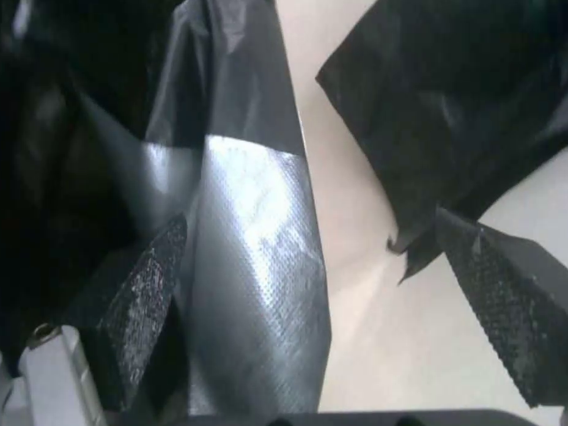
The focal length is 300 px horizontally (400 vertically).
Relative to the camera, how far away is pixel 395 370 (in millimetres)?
444

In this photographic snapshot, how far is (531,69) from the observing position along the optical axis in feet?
1.01

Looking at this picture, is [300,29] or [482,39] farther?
[300,29]

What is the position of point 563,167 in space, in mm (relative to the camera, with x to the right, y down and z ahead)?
(292, -35, 304)

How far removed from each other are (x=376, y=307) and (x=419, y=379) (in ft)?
0.31

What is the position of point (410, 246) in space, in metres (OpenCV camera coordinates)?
(0.175, 0.035, 0.408)

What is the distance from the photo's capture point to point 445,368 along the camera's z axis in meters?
0.40

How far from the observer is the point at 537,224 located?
0.32 meters

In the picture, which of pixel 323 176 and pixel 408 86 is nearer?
pixel 408 86

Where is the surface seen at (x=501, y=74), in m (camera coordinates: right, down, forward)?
(0.233, -0.112, 0.313)

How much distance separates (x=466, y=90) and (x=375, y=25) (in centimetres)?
11.6

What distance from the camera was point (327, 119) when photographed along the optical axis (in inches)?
18.46

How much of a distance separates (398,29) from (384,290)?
267 mm

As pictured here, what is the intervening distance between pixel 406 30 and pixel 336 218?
0.738 ft

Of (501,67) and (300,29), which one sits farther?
(300,29)

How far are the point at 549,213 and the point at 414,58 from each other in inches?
7.58

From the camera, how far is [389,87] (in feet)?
1.17

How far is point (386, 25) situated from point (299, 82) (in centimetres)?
17.4

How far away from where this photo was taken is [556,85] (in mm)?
299

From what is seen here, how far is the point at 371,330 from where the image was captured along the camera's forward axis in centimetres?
46.0

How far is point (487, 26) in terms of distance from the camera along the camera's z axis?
0.975 ft
